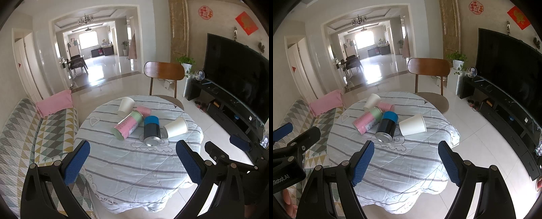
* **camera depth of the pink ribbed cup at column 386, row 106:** 449 millimetres
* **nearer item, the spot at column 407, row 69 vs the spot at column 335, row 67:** the spot at column 335, row 67
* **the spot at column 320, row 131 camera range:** 917 millimetres
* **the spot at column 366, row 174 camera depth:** 280 millimetres
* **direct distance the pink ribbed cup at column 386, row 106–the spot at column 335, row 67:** 2663 millimetres
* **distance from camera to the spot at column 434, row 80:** 2275 millimetres
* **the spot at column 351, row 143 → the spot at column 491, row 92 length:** 1630 millimetres
